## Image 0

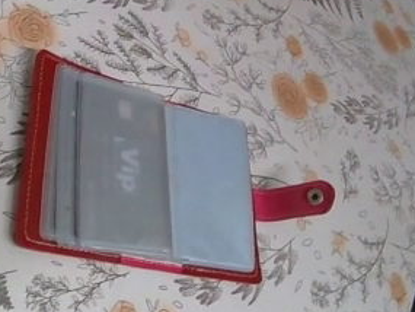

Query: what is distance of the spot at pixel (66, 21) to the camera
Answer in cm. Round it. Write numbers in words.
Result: thirty-two centimetres
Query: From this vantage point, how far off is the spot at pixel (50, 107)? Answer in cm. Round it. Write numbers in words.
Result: twenty-eight centimetres
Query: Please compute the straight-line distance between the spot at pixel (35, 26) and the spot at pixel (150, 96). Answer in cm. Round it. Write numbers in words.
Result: eight centimetres
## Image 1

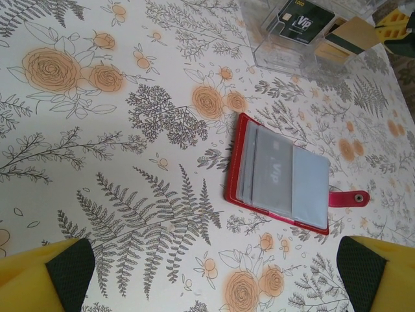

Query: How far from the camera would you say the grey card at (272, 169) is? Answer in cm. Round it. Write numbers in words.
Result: twenty-nine centimetres
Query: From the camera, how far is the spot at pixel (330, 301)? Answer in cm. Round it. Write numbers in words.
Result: twenty-nine centimetres
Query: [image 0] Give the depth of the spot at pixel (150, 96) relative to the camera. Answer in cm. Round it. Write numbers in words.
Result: thirty-three centimetres
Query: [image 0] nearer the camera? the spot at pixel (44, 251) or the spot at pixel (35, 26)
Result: the spot at pixel (44, 251)
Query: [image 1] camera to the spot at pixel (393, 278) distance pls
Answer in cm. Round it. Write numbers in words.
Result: seven centimetres
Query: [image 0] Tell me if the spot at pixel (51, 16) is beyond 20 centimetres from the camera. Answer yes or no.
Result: yes
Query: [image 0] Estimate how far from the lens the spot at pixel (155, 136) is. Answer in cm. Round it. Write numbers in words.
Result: thirty-two centimetres
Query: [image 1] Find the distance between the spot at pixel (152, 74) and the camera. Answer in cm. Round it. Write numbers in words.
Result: twenty-five centimetres
